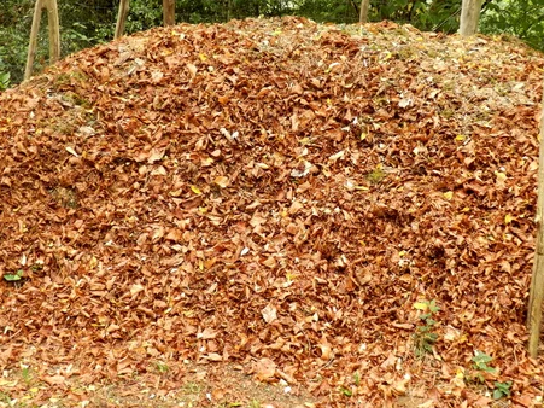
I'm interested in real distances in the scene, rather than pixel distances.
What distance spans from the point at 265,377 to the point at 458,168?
6.24 feet

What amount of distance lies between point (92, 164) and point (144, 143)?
0.41 meters

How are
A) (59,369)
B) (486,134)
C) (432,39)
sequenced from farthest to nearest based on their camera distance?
(432,39) → (486,134) → (59,369)

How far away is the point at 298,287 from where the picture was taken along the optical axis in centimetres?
380

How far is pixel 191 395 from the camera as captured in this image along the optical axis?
3.31 meters

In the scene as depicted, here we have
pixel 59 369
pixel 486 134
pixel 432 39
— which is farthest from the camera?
pixel 432 39

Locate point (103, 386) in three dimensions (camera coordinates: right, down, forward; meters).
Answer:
(-0.95, 1.02, 3.39)

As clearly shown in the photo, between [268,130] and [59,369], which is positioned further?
[268,130]

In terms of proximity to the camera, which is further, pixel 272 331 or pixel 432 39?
pixel 432 39

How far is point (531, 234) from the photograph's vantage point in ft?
12.1

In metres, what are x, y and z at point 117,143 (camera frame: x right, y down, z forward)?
(-1.17, -0.46, 4.53)

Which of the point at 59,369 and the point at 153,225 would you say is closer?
the point at 59,369

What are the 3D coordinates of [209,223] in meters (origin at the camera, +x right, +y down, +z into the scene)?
(-0.43, 0.14, 4.17)

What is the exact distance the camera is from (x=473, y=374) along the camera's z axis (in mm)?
3350

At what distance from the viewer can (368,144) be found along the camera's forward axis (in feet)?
14.3

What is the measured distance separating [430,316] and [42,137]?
308 centimetres

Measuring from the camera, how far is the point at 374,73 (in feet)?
15.3

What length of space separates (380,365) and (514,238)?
3.75 feet

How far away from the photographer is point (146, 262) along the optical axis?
4028 millimetres

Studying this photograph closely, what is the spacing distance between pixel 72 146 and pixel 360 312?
8.03ft

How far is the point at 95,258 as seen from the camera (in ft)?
13.5

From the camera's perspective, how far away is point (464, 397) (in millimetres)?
3255

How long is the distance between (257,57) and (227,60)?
251 millimetres
